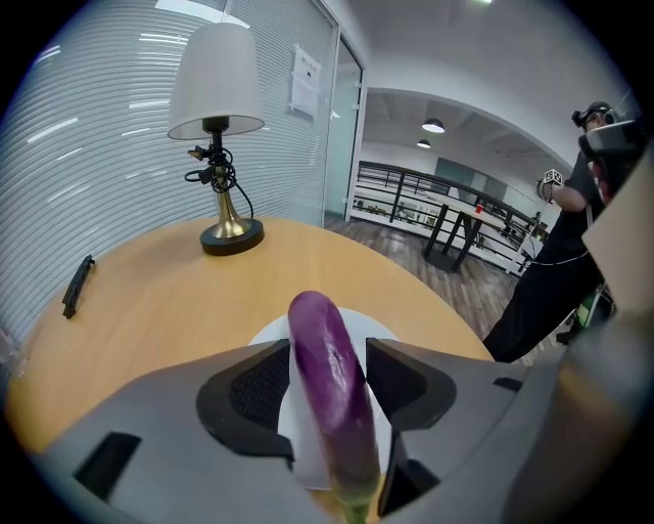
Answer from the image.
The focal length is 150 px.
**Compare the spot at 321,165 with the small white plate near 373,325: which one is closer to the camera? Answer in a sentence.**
The nearer to the camera, of the spot at 321,165 and the small white plate near 373,325, is the small white plate near 373,325.

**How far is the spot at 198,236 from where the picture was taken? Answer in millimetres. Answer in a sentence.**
The camera sees the spot at 198,236 at a depth of 300 millimeters.

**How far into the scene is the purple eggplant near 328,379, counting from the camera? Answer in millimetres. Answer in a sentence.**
The distance between the lens and the purple eggplant near 328,379 is 78 millimeters.

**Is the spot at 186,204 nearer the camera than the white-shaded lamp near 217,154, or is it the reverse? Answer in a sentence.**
The nearer to the camera, of the spot at 186,204 and the white-shaded lamp near 217,154, is the white-shaded lamp near 217,154.

